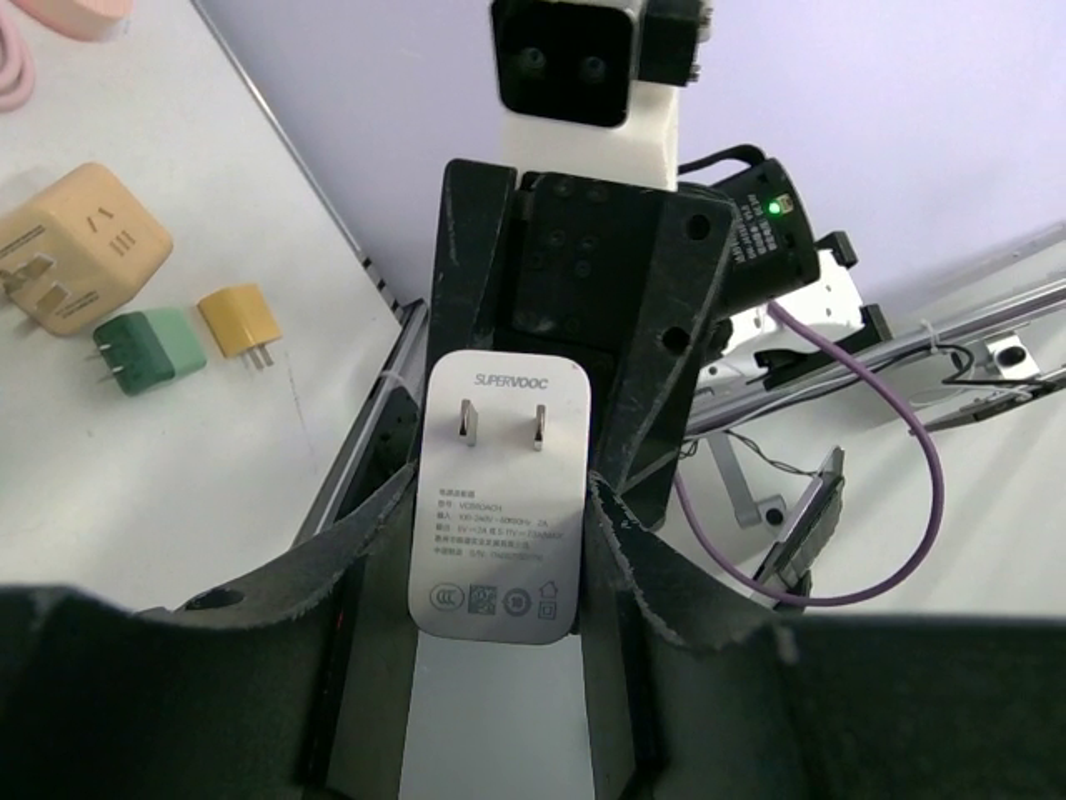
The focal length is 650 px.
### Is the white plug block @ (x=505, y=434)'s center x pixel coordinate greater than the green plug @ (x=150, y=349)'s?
Yes.

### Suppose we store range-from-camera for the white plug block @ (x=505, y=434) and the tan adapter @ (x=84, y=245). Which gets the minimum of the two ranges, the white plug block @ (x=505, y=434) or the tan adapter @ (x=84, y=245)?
The white plug block.

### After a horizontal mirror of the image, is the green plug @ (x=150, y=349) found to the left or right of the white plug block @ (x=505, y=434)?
Right.

